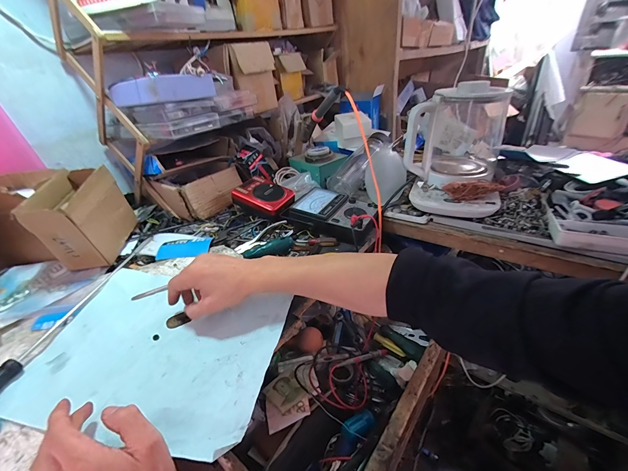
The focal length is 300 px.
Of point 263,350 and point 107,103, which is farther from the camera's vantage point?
point 107,103

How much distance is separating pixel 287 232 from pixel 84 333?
1.231ft

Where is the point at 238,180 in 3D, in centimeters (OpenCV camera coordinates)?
(-18.3, -13.4, 71.8)

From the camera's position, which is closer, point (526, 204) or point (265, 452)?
point (265, 452)

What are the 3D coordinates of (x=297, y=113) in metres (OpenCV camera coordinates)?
(-0.049, -0.356, 0.869)

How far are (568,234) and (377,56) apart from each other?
31.20 inches

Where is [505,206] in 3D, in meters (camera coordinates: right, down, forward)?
(0.363, -0.054, 0.563)

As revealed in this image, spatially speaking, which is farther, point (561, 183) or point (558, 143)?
point (558, 143)

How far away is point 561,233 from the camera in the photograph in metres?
0.472

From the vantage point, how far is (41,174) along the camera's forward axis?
0.627 m

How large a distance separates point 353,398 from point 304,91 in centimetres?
87.7

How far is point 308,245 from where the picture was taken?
578 millimetres

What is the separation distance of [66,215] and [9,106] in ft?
1.152

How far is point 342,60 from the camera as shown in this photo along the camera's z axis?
3.439 ft

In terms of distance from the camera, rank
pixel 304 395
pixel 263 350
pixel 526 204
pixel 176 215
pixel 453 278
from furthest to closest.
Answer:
pixel 176 215 > pixel 526 204 > pixel 304 395 > pixel 263 350 > pixel 453 278

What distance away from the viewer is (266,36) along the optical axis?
0.791 metres

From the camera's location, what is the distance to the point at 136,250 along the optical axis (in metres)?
0.601

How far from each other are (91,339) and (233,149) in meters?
0.533

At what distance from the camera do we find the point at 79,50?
2.081 ft

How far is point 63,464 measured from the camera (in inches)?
9.78

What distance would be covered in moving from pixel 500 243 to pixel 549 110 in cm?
185.8

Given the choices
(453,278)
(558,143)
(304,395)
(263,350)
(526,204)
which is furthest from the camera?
(558,143)

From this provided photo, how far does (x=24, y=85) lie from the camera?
0.631 metres
